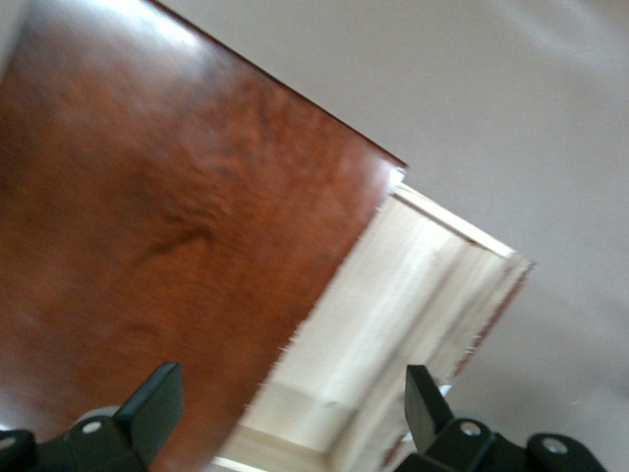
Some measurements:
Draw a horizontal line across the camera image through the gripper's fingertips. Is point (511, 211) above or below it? In the camera image, point (511, 211) is above the gripper's fingertips.
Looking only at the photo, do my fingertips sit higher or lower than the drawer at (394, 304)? The fingertips are lower in the photo.
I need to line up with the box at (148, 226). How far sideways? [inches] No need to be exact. Approximately 4 inches left.
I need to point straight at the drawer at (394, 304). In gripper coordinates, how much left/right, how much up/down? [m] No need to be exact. Shift 0.09 meters right and 0.03 meters down.
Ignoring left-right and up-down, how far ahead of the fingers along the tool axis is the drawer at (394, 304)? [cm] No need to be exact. The drawer at (394, 304) is 24 centimeters ahead.
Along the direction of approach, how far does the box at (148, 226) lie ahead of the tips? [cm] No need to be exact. Close to 11 centimeters.
